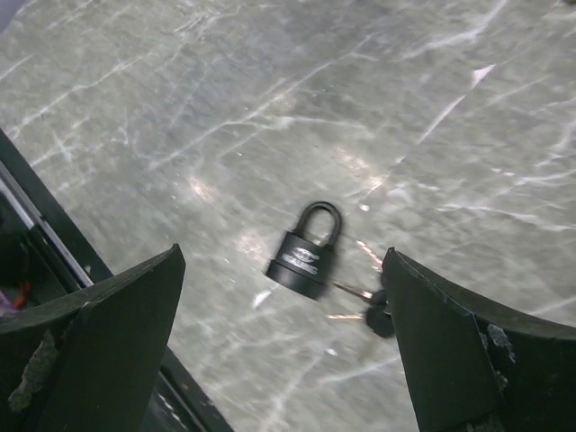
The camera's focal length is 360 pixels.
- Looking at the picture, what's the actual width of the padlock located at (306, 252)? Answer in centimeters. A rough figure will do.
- The padlock located at (306, 252) is approximately 5 centimeters in width.
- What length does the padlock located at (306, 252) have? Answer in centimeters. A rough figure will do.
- The physical length of the padlock located at (306, 252) comes to roughly 9 centimeters.
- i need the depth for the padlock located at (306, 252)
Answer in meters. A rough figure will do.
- From the viewpoint of this photo, the padlock located at (306, 252) is 0.33 meters away.
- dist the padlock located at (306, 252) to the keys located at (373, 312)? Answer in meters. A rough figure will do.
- distance from the padlock located at (306, 252) to the keys located at (373, 312) is roughly 0.08 meters
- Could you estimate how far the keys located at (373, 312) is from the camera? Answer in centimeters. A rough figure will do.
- The distance from the camera to the keys located at (373, 312) is 32 centimeters.
